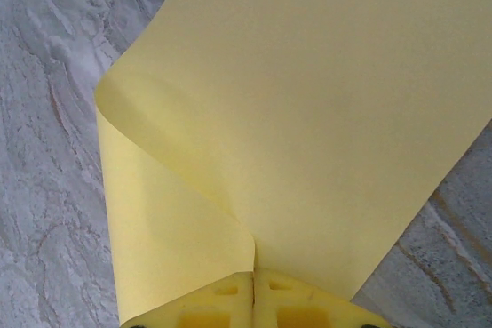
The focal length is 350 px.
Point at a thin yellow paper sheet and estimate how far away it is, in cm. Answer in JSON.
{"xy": [305, 87], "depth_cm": 9.1}
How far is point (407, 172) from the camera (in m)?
0.080
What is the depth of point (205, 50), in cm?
10.5
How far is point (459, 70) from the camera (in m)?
0.077
